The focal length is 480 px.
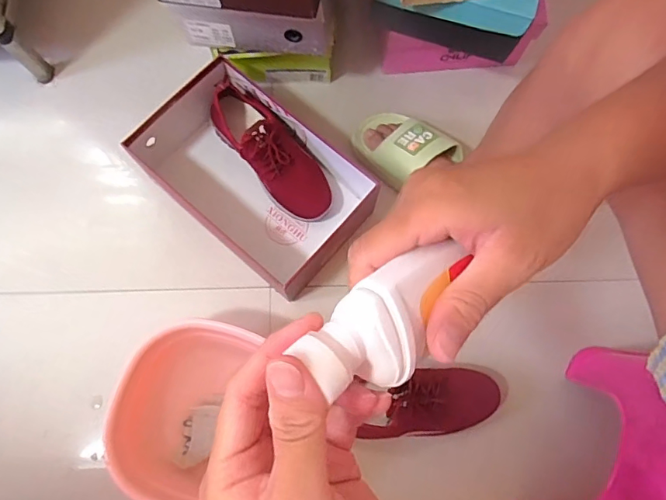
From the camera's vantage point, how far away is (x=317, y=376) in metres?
0.17

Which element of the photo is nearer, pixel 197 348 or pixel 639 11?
pixel 639 11

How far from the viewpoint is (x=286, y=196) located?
2.418 feet

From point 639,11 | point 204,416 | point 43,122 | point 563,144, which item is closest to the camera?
point 563,144

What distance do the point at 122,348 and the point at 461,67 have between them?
2.424ft

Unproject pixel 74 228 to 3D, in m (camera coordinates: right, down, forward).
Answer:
(-0.425, -0.035, 0.783)

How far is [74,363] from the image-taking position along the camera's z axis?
0.74 meters

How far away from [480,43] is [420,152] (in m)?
0.17

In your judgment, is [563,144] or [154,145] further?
[154,145]

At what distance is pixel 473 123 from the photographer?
873mm

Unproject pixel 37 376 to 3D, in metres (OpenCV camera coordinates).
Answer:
(-0.449, 0.192, 0.726)

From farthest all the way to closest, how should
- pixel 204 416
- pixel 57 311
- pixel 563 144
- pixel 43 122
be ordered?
pixel 43 122 → pixel 57 311 → pixel 204 416 → pixel 563 144

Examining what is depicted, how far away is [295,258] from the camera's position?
758mm

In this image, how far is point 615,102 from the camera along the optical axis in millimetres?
240

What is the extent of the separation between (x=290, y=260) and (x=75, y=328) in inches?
13.79

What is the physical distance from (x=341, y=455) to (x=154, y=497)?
0.49m

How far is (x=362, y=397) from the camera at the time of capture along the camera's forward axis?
0.642 feet

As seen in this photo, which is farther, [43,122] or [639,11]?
[43,122]

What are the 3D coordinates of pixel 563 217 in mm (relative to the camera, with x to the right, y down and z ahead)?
(99, -14, 204)

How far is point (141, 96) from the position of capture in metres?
0.88

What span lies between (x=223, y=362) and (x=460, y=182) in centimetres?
57.9

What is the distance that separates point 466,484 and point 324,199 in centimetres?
47.8

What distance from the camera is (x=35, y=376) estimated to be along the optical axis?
72.6cm
